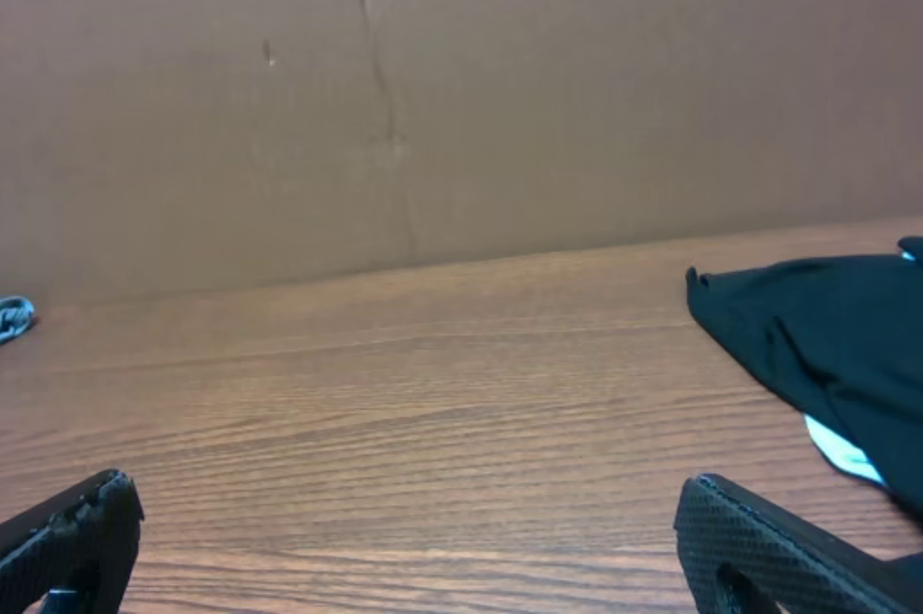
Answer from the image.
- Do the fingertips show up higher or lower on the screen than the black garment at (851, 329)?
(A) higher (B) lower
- B
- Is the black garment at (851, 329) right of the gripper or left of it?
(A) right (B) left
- A
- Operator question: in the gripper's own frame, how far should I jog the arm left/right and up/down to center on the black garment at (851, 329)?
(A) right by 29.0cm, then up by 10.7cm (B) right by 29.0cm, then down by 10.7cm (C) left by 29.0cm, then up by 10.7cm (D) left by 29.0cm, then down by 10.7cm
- B
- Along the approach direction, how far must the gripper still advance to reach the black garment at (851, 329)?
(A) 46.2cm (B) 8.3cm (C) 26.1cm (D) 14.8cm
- C
